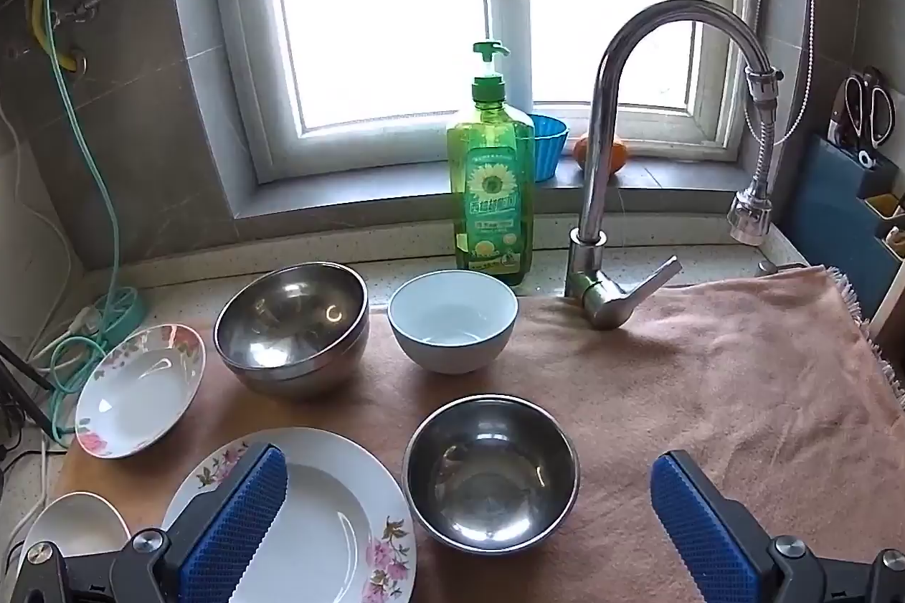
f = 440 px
Query: Considering only the image's vertical axis, to reach the flowered deep plate near (321, 596), which way does the white bowl near (453, 321) need to move?
Result: Down.
Query: How should the chrome faucet near (608, 305) be displaced, using the camera's left/right, up/down and forward/back directions, so that it sits where the steel bowl near (489, 467) is?
Result: Left 115 mm, down 117 mm, back 94 mm.
Query: In terms of the image's left and right, which way does the chrome faucet go to reach the white bowl near (453, 321)?
Result: Left.
Query: The gripper's maximum opening is 200 mm. Is the steel bowl near (489, 467) narrow enough to go between the fingers?
Result: Yes.
Query: To bring the steel bowl near (489, 467) to the flowered deep plate near (321, 596), should the robot move it toward the left or the right side of the image?
Result: Left.
Query: If a person carried the flowered deep plate near (321, 596) to the white bowl near (453, 321), would they be moving it farther from the camera or closer to the camera?
Result: Farther.
